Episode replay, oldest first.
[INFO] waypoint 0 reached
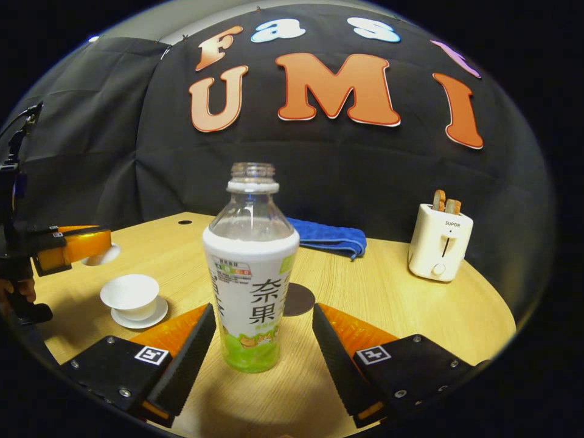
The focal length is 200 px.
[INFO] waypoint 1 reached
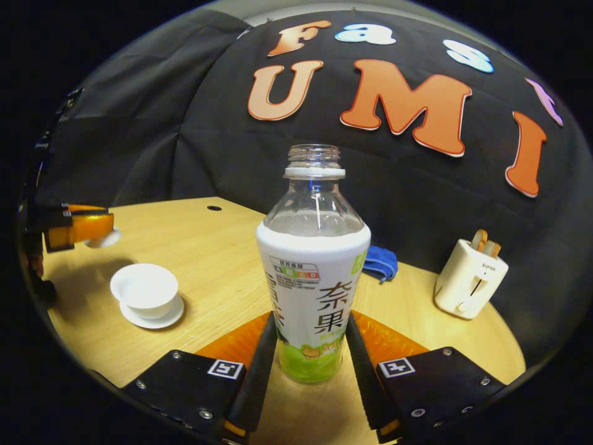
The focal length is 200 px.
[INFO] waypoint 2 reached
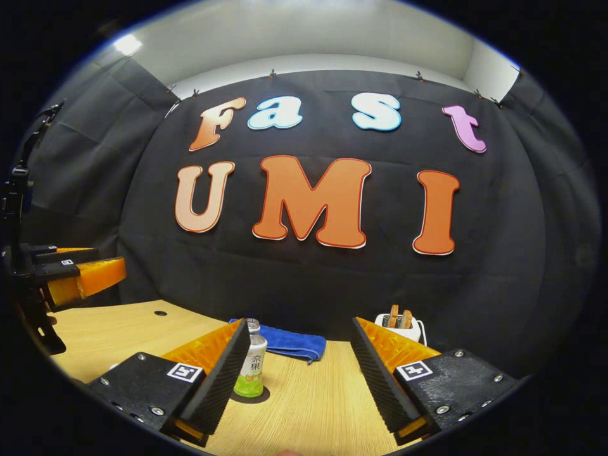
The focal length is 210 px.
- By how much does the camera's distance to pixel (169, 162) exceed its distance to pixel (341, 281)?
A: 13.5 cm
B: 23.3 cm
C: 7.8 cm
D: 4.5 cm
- B
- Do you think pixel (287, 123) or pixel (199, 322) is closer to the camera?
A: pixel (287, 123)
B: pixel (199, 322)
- B
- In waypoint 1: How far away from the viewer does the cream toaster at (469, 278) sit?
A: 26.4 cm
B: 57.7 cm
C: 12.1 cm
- A
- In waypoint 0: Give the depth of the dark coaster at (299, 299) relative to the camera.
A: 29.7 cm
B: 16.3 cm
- A
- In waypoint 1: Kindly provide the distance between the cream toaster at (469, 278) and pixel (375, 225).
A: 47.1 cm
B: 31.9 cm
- B
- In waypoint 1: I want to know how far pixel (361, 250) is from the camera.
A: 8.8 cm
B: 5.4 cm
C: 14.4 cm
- A
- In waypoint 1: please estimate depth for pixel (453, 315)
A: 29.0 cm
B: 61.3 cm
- A
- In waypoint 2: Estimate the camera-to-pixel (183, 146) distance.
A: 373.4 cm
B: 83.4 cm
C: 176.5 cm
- B
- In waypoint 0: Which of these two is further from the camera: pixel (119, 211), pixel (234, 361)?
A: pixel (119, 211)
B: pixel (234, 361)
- A
